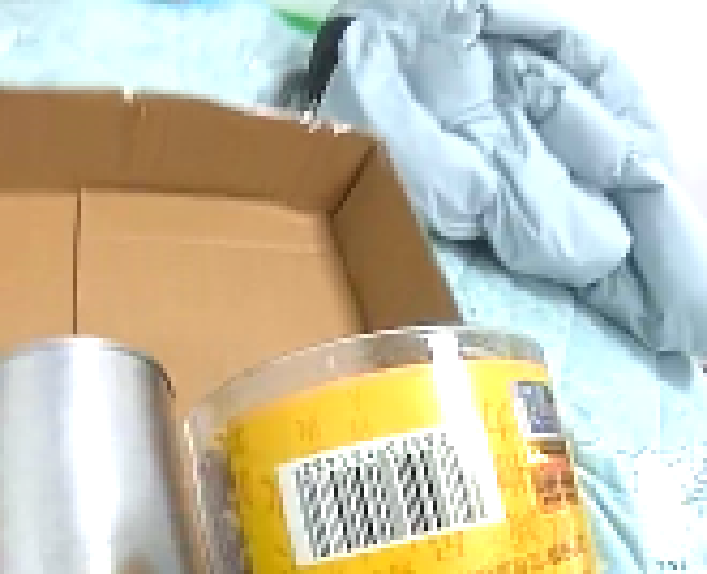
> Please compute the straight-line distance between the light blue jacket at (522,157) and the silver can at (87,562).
My estimate is 0.431 metres.
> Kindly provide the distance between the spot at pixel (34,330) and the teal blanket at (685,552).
approx 0.455 metres
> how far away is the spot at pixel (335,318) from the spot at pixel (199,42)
Best guess: 0.405 metres.
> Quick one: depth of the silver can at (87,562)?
Roughly 0.154 metres.
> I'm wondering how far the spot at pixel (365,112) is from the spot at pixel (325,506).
They're about 0.412 metres apart.
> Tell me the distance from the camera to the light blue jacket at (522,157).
I'd say 0.484 metres.
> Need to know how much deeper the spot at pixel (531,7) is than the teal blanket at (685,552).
I'd say 0.088 metres.
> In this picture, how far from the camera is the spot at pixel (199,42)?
I'd say 0.618 metres.
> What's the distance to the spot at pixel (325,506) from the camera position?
Looks like 0.094 metres.
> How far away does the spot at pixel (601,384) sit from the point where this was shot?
It's about 0.481 metres away.
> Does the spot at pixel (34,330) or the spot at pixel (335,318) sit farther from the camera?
The more distant is the spot at pixel (335,318).
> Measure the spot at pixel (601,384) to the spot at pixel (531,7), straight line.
The distance is about 0.324 metres.
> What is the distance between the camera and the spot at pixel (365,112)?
About 0.470 metres from the camera.
